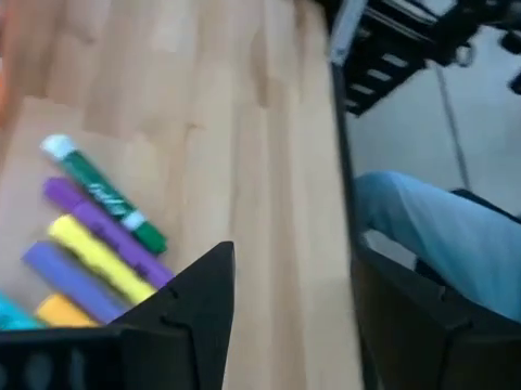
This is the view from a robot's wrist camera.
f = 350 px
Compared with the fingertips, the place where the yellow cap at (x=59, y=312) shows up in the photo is lower.
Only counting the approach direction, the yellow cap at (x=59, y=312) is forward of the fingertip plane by 9.3 cm.
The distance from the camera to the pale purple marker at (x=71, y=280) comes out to 24.0 cm.
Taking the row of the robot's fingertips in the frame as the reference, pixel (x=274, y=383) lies below it.
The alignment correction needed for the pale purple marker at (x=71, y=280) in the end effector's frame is 14.4 cm left and 7.9 cm down.
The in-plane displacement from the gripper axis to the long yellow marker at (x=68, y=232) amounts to 15.1 cm left and 5.2 cm down.
